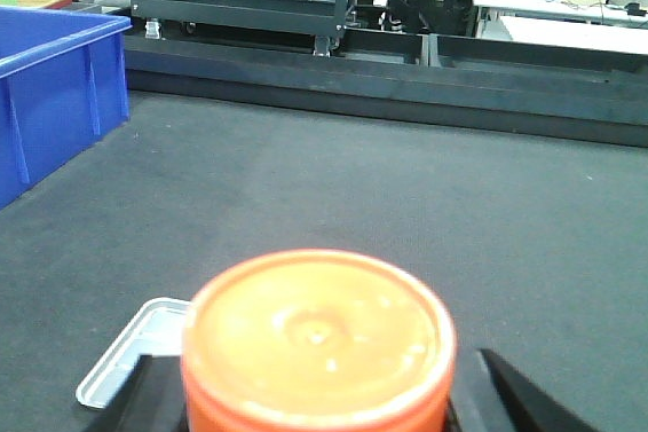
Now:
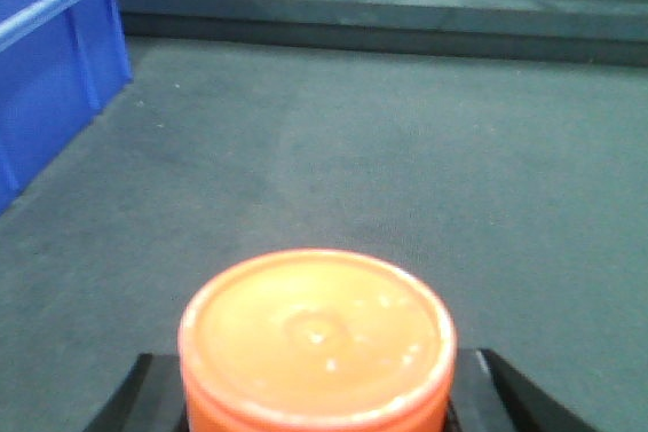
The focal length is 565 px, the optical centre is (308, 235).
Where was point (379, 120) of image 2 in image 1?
[340, 159]
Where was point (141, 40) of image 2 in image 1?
[137, 93]
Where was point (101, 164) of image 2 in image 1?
[100, 174]
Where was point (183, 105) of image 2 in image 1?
[173, 139]
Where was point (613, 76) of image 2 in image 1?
[531, 141]
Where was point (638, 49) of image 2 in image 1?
[551, 123]
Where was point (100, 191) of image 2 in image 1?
[99, 192]
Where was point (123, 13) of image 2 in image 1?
[125, 66]
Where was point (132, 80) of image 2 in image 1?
[129, 119]
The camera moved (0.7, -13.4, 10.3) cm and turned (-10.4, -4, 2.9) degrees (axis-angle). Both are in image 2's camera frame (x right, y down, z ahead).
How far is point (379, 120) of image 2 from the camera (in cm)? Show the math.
Same point in image 1: (340, 159)
Lens distortion: small
With the camera's turn undone = (340, 159) rotated by (10.4, 4, -2.9) degrees = (375, 47)
Parallax in y = 47 - 120 = -73 px
Pixels from centre = 47 - 235 = -188 px
Depth = (focal length · move down - pixels from centre · move ahead) / parallax = (565 · (-13.4) - (-188) · 10.3) / (-73) = (-7571 - (-1936.4)) / (-73) = -5634.6 / (-73) = 77.2 cm
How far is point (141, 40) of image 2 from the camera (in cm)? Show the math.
Same point in image 1: (137, 93)
Lens distortion: small
With the camera's turn undone = (137, 93) rotated by (10.4, 4, -2.9) degrees = (160, -10)
Parallax in y = -10 - 40 = -50 px
Pixels from centre = -10 - 235 = -245 px
Depth = (focal length · move down - pixels from centre · move ahead) / parallax = (565 · (-13.4) - (-245) · 10.3) / (-50) = (-7571 - (-2523.5)) / (-50) = -5047.5 / (-50) = 101.0 cm
